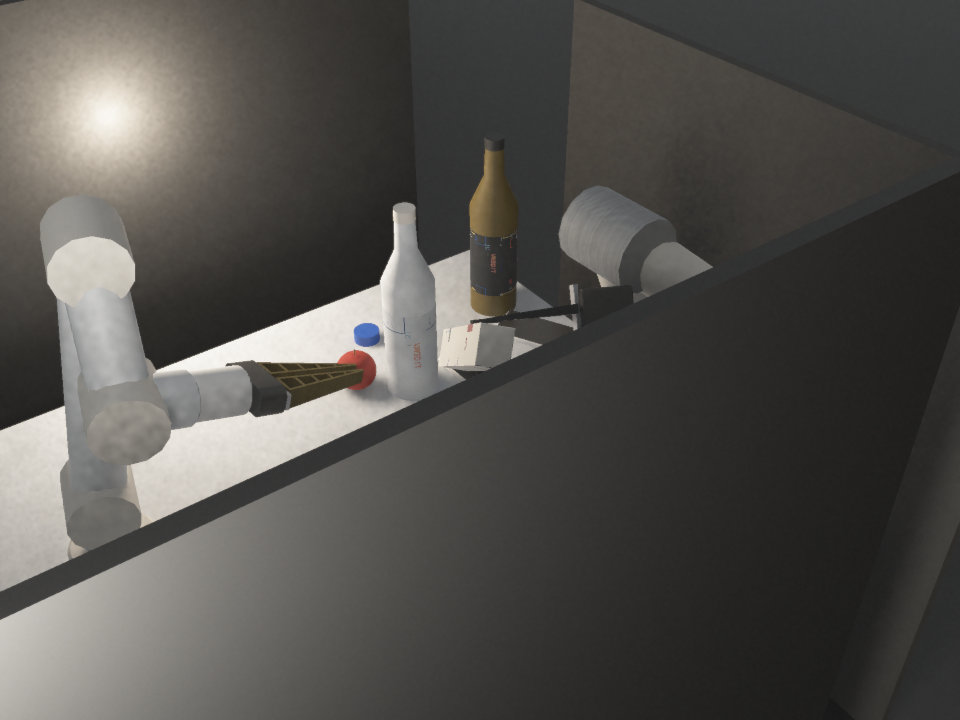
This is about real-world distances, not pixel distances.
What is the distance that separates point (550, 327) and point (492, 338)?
0.57m

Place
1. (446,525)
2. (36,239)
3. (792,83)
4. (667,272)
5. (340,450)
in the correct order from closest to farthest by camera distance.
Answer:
(340,450), (446,525), (667,272), (792,83), (36,239)

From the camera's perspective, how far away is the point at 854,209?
92.4cm

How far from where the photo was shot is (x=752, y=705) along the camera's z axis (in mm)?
1370

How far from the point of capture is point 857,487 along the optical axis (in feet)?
3.98

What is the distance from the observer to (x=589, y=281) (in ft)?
6.66

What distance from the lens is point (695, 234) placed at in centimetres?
173.9

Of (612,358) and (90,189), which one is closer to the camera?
(612,358)

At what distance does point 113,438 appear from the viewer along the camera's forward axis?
106.5 cm

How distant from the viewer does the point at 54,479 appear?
4.706 feet

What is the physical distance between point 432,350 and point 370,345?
173mm

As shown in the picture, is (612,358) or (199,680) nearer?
(199,680)

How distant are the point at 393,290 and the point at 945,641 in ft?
4.22

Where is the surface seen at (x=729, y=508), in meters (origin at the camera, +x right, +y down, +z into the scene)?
(0.245, 0.146, 1.041)

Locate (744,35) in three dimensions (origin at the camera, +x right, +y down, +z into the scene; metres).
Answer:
(1.107, -1.358, 4.445)

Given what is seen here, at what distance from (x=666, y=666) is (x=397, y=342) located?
0.60 meters

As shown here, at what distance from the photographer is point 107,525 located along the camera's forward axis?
122.6 cm

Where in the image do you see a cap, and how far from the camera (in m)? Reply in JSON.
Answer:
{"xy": [366, 334], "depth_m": 1.666}

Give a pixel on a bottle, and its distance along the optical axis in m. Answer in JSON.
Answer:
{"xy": [493, 236], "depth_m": 1.643}
